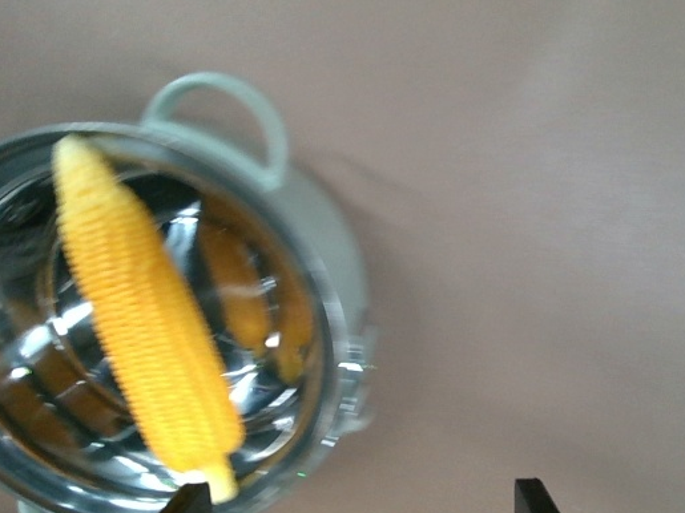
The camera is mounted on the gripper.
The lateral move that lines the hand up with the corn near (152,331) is 4.6 inches left.
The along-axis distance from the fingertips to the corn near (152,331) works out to 4.3 inches.
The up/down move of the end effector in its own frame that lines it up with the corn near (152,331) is 1.2 inches up.
